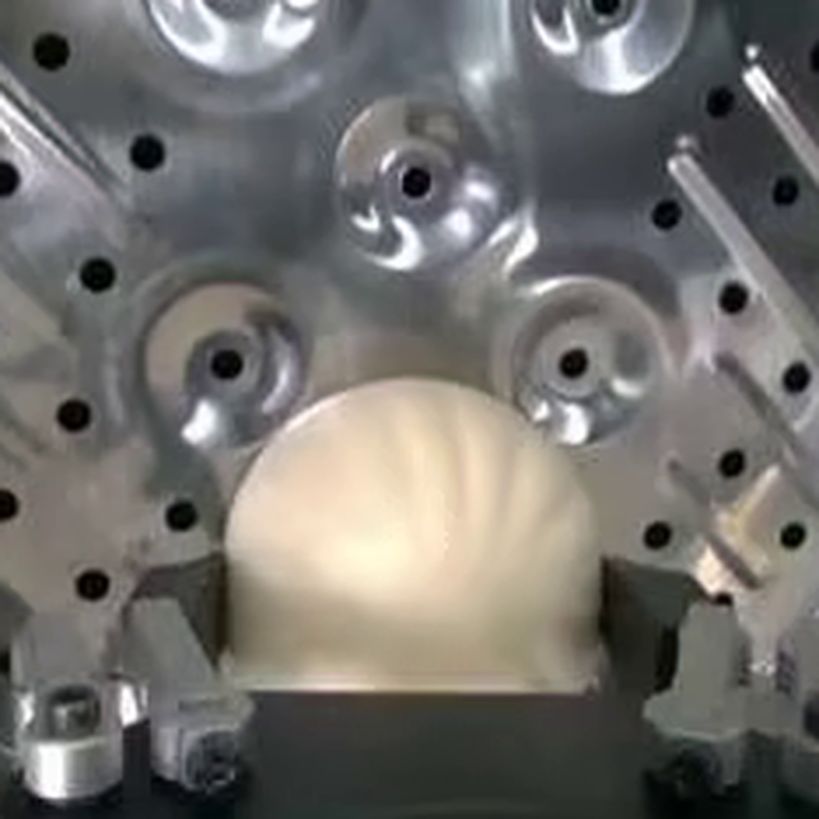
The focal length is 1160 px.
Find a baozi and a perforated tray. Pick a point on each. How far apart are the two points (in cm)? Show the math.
Baozi: at (400, 540), depth ≈ 21.9 cm
Perforated tray: at (418, 194), depth ≈ 23.0 cm
Difference across the image ≈ 6.6 cm
Depth difference = 23.0 − 21.9 = 1.1 cm
Total distance = √(difference across the image² + depth difference²) = √(6.6² + 1.1²) = 6.7 cm
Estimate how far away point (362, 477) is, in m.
0.225
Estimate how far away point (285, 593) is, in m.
0.218
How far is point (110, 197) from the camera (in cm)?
21.8
